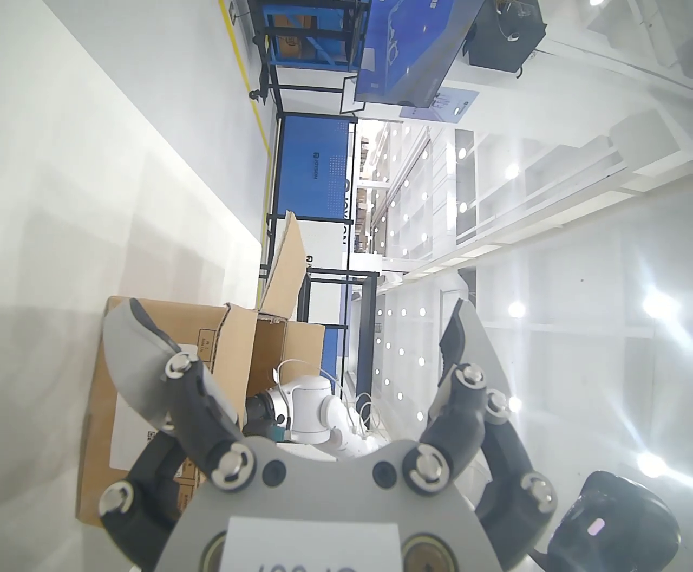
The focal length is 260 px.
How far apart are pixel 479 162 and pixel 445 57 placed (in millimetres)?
3067

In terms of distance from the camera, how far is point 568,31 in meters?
2.322

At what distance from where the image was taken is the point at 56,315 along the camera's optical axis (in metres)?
0.205

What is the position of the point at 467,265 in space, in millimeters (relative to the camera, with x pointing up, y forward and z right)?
(522, 5305, 2820)

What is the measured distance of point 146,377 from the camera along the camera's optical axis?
0.269 feet

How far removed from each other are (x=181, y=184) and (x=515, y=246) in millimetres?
5561

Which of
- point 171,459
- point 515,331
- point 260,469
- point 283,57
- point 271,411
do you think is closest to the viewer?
point 260,469

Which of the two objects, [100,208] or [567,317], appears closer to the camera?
[100,208]

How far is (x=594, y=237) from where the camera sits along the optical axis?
11.481 ft

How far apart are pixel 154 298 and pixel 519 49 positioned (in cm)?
386.0

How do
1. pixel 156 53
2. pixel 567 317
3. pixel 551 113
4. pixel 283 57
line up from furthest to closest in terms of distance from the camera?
pixel 567 317, pixel 551 113, pixel 283 57, pixel 156 53

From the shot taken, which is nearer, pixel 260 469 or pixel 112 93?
pixel 260 469

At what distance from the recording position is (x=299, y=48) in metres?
2.498

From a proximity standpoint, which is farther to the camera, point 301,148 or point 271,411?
point 301,148

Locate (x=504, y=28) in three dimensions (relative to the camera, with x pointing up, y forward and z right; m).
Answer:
(2.489, 2.211, 1.645)

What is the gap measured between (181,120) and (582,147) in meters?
5.168

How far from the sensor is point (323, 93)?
3.067 m

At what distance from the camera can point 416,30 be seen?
6.065 ft

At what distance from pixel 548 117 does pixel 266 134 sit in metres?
3.599

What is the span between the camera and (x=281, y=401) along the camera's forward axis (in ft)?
1.289

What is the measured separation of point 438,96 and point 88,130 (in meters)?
3.849

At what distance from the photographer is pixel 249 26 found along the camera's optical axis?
2.103m

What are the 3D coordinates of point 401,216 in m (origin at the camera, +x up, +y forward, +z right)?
(1.834, 6.363, 1.733)
